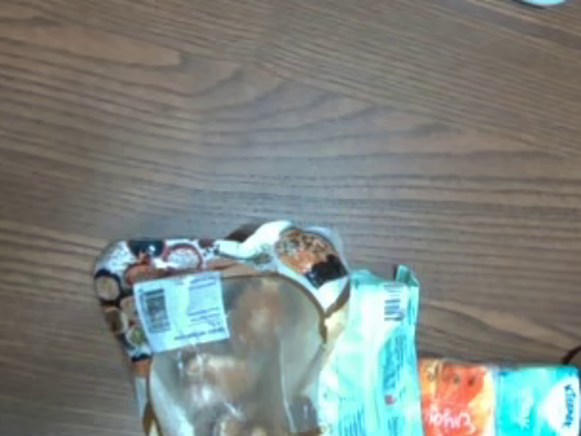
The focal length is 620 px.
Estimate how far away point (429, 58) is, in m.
0.428
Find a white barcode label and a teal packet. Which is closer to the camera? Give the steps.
White barcode label: at (182, 310), depth ≈ 33.7 cm
Teal packet: at (367, 379), depth ≈ 37.7 cm
Compare the depths: 33.7 < 37.7
Answer: white barcode label
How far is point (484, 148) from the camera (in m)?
0.433
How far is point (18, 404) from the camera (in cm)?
34.7
